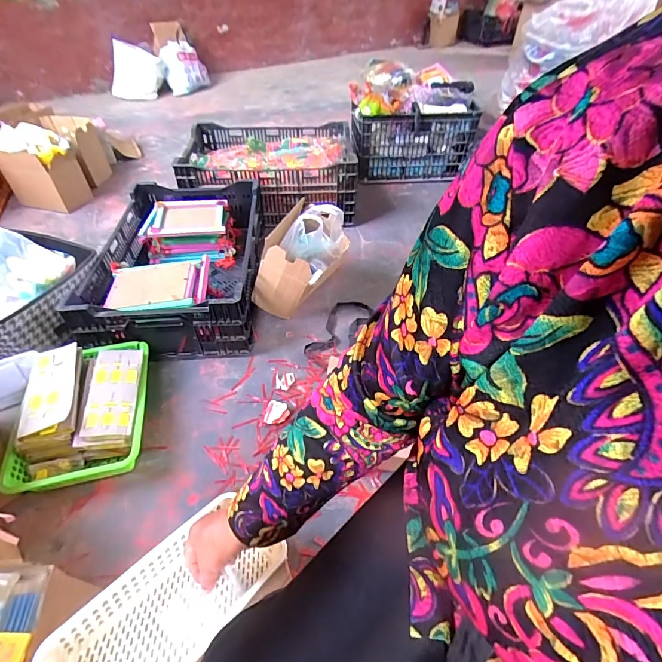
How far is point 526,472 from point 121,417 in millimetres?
791

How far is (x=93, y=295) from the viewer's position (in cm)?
99.4

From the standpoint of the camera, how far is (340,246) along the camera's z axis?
1.06m

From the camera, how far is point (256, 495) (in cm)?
41.5

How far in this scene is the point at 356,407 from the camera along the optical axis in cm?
33.6

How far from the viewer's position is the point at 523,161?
0.16 m

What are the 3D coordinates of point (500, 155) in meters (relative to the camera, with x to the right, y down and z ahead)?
(0.074, -0.077, 0.170)

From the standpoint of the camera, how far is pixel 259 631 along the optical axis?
26.9 cm

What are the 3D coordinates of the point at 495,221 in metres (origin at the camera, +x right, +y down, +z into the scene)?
(0.071, -0.047, 0.169)

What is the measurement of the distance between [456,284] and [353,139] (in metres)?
1.71

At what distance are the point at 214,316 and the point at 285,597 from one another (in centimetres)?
70.3

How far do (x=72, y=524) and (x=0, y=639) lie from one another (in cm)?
33.0

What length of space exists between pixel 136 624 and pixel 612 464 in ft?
1.83

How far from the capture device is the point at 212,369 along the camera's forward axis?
972mm

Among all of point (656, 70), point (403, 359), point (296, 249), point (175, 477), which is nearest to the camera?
point (656, 70)

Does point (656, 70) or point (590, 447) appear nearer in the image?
point (656, 70)

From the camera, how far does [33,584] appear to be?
1.561 feet

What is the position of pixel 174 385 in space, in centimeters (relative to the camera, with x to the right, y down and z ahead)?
(-37.9, 13.1, 94.3)

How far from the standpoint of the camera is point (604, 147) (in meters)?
0.13

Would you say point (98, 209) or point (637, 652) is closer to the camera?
point (637, 652)

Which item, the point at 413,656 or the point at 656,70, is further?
the point at 413,656

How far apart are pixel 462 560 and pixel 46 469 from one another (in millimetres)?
829

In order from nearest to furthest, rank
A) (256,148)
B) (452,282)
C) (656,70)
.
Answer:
(656,70)
(452,282)
(256,148)
